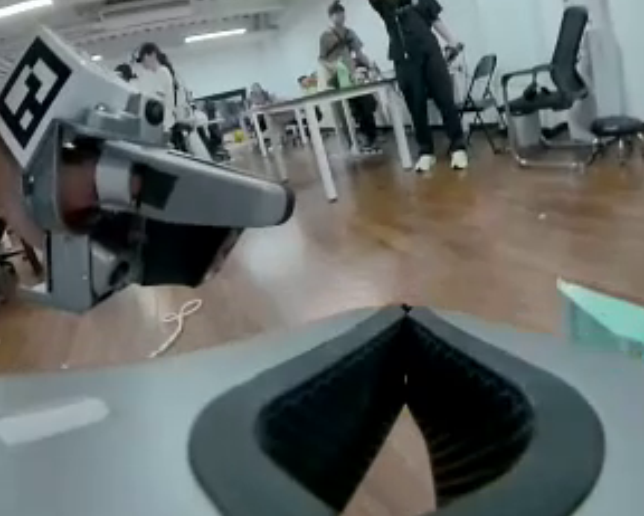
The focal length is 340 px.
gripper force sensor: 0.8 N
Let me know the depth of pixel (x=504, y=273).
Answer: ~1.10 m
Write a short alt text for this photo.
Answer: A wide-angle view past gripper parts shows a room with a wooden floor, tables, chairs and several people.
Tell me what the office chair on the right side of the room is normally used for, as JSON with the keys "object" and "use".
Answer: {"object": "office chair", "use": "sitting on, usually at a desk"}
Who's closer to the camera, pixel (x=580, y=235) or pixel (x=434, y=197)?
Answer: pixel (x=580, y=235)
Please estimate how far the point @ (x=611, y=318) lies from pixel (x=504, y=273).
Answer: ~0.58 m
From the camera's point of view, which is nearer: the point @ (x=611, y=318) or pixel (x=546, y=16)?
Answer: the point @ (x=611, y=318)
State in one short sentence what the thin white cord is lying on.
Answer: The white cord is lying on the wooden floor.
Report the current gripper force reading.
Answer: 0.8 N
